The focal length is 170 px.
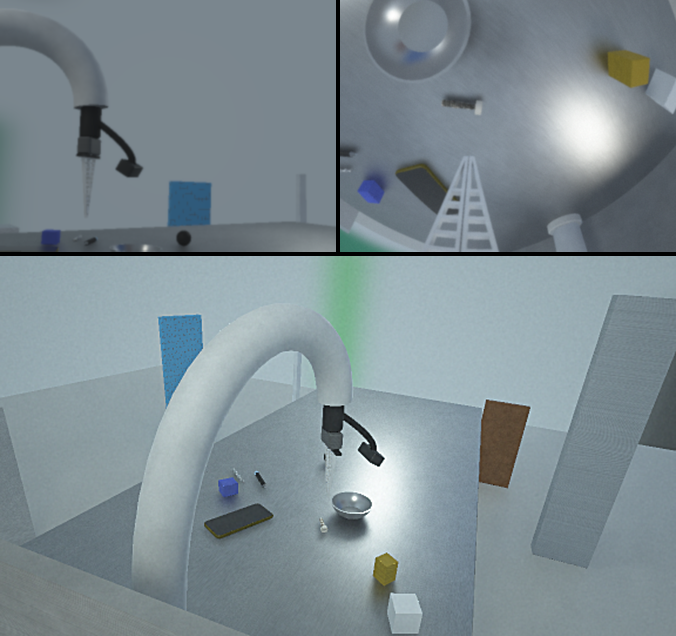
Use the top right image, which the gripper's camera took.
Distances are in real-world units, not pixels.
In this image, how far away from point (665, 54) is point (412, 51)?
0.35 metres

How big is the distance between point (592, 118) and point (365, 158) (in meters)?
0.36

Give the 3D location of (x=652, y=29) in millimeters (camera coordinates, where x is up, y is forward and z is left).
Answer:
(127, 152, -209)

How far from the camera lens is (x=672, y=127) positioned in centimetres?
25.8

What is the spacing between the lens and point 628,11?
14.1cm

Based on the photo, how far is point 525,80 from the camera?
0.18 metres

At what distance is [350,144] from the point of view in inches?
7.74

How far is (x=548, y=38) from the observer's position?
15.6 centimetres

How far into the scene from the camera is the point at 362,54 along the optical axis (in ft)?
0.43

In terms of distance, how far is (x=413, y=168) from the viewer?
0.727ft

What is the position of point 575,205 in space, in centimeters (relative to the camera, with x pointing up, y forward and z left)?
(-17.8, 33.8, -15.6)

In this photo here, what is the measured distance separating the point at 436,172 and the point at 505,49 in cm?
20.0

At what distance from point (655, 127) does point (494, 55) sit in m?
0.32

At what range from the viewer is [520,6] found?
0.14 m

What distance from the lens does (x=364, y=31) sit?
0.10 meters

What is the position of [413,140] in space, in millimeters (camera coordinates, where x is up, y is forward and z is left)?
(-20, 203, 125)
